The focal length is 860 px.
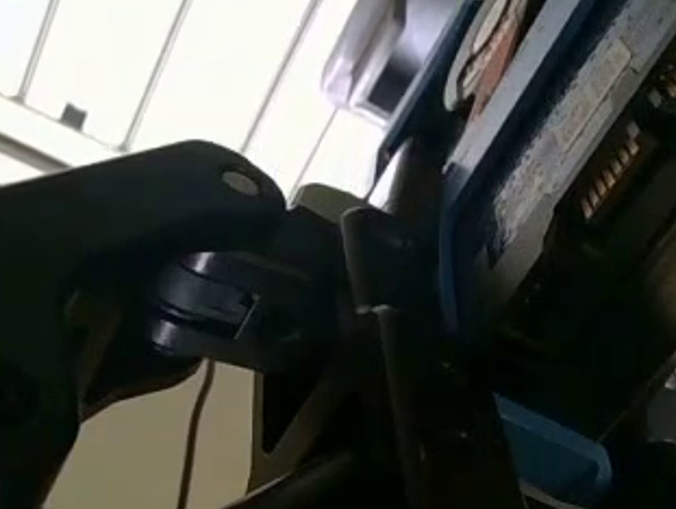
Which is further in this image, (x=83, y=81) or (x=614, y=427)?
(x=83, y=81)

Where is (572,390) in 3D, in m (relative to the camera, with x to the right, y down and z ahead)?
(0.030, 0.017, 0.107)

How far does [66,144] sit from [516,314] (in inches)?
10.91

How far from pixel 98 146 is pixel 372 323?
0.27 m

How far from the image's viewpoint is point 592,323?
0.341 feet

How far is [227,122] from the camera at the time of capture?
336mm

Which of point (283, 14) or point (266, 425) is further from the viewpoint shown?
point (283, 14)

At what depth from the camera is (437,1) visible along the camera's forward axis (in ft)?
0.96

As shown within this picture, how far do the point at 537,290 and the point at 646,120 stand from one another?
2.4 cm

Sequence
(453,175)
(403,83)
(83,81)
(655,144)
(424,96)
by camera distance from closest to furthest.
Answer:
(655,144) < (453,175) < (424,96) < (403,83) < (83,81)

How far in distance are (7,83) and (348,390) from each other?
28.3 cm

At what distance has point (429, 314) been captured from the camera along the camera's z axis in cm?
10.3

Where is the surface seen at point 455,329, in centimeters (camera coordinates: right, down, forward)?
(1.5, 1.0, 11.1)

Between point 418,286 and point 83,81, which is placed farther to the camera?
point 83,81

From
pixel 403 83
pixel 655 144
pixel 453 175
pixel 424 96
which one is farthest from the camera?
pixel 403 83

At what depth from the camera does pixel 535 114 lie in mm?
125

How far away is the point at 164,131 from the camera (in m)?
0.34

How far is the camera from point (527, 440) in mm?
102

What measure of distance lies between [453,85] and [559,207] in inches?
3.12

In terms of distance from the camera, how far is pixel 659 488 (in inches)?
3.78

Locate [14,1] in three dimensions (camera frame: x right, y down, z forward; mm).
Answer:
(-113, -90, 322)

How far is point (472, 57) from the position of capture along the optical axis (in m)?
0.17

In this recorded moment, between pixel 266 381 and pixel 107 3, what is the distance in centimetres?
24.1
